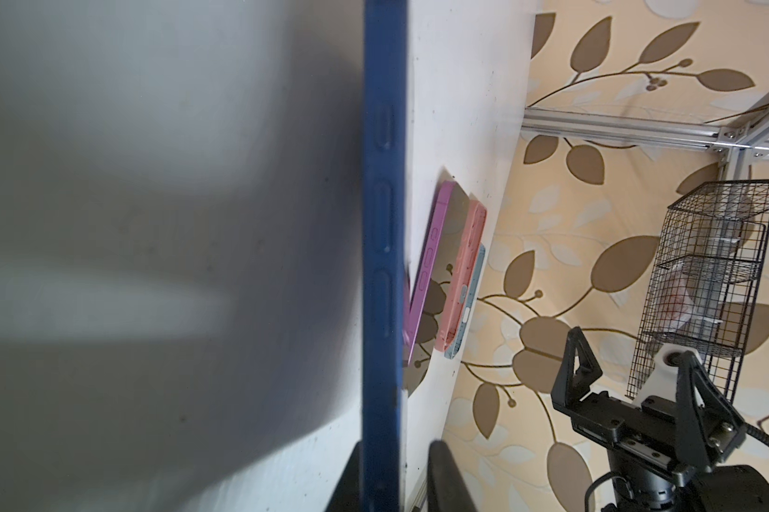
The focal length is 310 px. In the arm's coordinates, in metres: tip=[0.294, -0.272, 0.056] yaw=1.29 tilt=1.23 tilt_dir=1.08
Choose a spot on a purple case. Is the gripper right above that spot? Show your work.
Purple case: at (433, 235)
Spot straight below the gripper: (292, 414)
Offset right in the picture ~ 0.126 m
Offset up in the picture ~ -0.002 m
Picture right, in the arm's axes = (cos(yaw), sin(yaw)) = (cos(1.29), sin(1.29)) = (0.277, 0.961)
Picture up, in the arm's axes = (-sin(yaw), cos(yaw)) = (-0.961, 0.277)
Move = offset right * picture right + offset up * picture up = 0.126 * (0.277, 0.961) + (-0.002) * (-0.961, 0.277) = (0.037, 0.121) m
Target = tip + move = (0.294, -0.272) + (0.037, 0.121) = (0.331, -0.151) m
Length of the move = sqrt(0.037**2 + 0.121**2) = 0.127 m
Lined up (within 0.02 m)? 0.127 >= 0.02, so no
